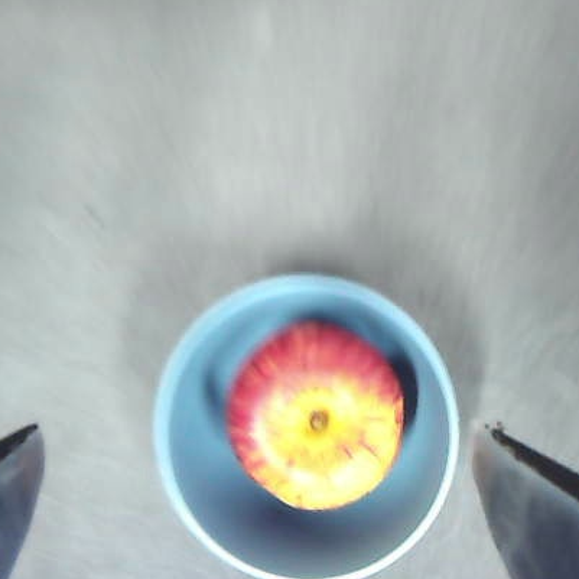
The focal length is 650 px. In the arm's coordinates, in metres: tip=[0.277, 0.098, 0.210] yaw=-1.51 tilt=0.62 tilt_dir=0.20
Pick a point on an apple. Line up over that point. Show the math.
Apple: at (316, 403)
Going straight down, the gripper lands at: (294, 459)
Error right in the picture ≈ 0.009 m
Error up in the picture ≈ 0.023 m
Picture right, in the arm's axes = (cos(yaw), sin(yaw)) = (cos(-1.51), sin(-1.51)) = (0.061, -0.998)
Picture up, in the arm's axes = (-sin(yaw), cos(yaw)) = (0.998, 0.061)
Move = error right · picture right + error up · picture up = 0.009 · (0.061, -0.998) + 0.023 · (0.998, 0.061) = (0.024, -0.008) m
Goal = tip + move = (0.277, 0.098) + (0.024, -0.008) = (0.301, 0.090) m
Distance to move = √(0.024² + (-0.008)²) = 0.025 m
Lined up to begin with (within 0.02 m)? 0.025 ≥ 0.02, so no
